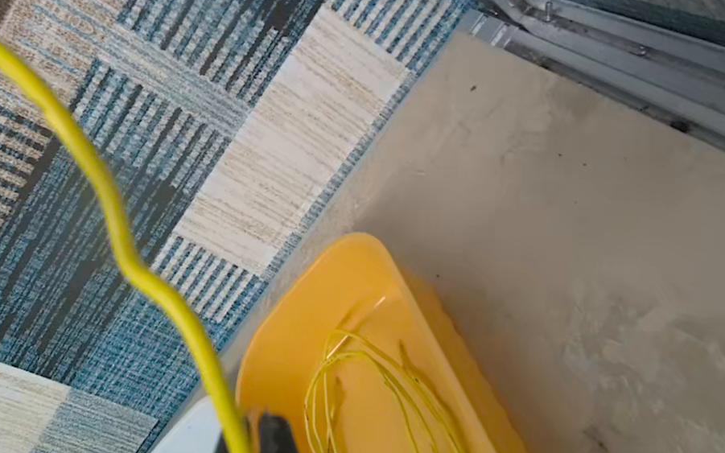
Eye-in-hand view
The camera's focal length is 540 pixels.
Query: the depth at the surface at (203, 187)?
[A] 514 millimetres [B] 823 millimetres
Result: [A]
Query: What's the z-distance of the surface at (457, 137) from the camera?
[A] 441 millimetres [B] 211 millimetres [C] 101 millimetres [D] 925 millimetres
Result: [A]
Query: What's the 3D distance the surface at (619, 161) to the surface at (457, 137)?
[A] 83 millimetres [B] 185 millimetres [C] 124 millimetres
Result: [C]
